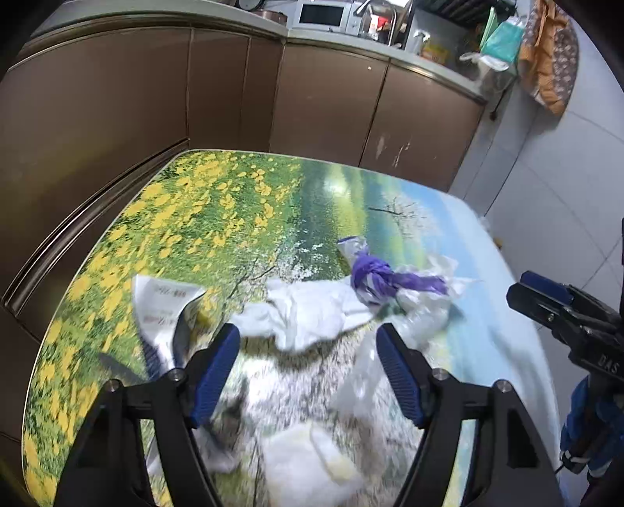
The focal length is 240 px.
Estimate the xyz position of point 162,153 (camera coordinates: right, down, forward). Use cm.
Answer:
(-33.6, -25.1, 43.3)

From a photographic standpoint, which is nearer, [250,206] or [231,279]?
[231,279]

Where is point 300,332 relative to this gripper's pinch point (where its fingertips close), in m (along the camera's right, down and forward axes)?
(-0.005, 0.010, 0.020)

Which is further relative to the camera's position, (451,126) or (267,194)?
(451,126)

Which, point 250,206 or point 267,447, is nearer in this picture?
point 267,447

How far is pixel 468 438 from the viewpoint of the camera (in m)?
0.125

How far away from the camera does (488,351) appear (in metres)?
0.187

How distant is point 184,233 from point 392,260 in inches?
9.05

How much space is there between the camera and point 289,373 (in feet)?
0.512

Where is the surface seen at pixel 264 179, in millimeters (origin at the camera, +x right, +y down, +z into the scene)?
(-63, -119, 326)

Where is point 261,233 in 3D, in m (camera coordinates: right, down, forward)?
(-0.050, -0.031, 0.249)

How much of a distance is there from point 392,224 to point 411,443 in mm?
255

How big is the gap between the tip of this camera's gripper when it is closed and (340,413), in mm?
74

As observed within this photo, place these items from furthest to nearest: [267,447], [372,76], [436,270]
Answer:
1. [372,76]
2. [436,270]
3. [267,447]

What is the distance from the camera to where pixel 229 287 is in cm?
19.7

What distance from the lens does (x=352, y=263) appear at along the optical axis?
0.217 meters

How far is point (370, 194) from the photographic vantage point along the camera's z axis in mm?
347

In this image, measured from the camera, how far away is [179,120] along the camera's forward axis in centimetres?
43.9

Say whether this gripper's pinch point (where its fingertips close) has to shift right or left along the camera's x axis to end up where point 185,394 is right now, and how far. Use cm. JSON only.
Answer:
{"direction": "left", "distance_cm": 4.2}

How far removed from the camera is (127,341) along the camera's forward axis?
0.468 feet

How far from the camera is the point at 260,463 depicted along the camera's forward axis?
10.9 cm

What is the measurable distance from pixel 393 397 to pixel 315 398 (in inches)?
2.36

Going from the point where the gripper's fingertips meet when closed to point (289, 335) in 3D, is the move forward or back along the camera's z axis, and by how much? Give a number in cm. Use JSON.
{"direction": "forward", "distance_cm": 1.9}

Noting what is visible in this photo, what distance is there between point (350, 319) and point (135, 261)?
8.44 inches

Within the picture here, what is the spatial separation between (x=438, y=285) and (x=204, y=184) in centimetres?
30.8

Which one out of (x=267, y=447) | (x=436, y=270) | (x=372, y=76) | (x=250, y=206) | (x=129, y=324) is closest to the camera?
(x=267, y=447)

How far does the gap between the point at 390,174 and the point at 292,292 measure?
103.3cm
